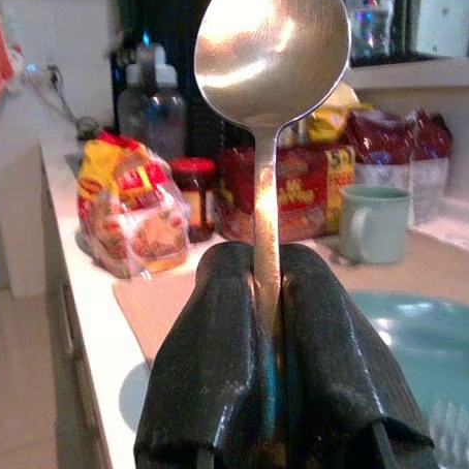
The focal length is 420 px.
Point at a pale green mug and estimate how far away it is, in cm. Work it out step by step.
Position in the image: (375, 210)
Edges: (340, 222), (406, 226)
Span in pixels = √((406 − 340)² + (226 − 222)²) = 66 px
Physical span ≈ 7.3 cm
Depth = focal length × physical span / span in pixels = 420 × 7.3 / 66 = 46.5 cm
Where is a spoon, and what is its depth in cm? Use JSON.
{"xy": [272, 44], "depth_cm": 13.2}
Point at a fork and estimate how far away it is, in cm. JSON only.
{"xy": [456, 430], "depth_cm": 22.9}
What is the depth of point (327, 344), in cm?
6.3
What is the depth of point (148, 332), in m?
0.34
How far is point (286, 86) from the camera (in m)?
0.13
